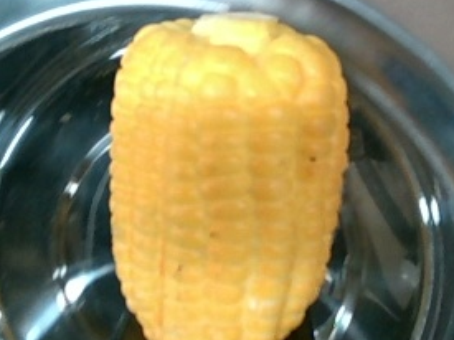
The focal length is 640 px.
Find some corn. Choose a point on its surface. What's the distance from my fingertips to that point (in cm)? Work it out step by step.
Where the fingertips would meet: at (224, 329), depth ≈ 16.4 cm
Corn: at (231, 101), depth ≈ 11.7 cm
Ahead = object depth − fingertip depth = 11.7 − 16.4 = -4.7 cm
Right of the fingertips ≈ 0.4 cm
Down from the fingertips ≈ -5.9 cm
Distance = √(ahead² + right² + down²) = √((-4.7)² + 0.4² + (-5.9)²) = 7.6 cm
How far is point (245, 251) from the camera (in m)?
0.121
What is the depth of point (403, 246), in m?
0.271
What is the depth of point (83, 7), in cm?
18.0
